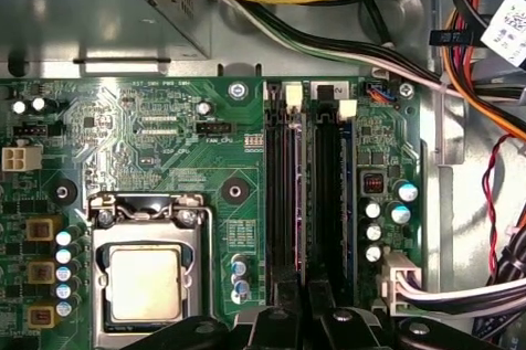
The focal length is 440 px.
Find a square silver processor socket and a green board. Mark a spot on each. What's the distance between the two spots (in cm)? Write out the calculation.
Square silver processor socket: pixel (145, 287), depth ≈ 18.2 cm
Green board: pixel (125, 138), depth ≈ 18.9 cm
Difference in the image plane ≈ 6.3 cm
Depth difference = 18.9 - 18.2 = 0.7 cm
Straight-line distance = √(difference in the image plane² + depth difference²) = √(6.3² + 0.7²) = 6.3 cm
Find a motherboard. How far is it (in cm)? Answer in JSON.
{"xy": [101, 211], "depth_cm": 18.5}
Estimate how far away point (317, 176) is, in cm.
17.4
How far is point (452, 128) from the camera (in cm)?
19.6
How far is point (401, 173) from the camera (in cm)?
18.7
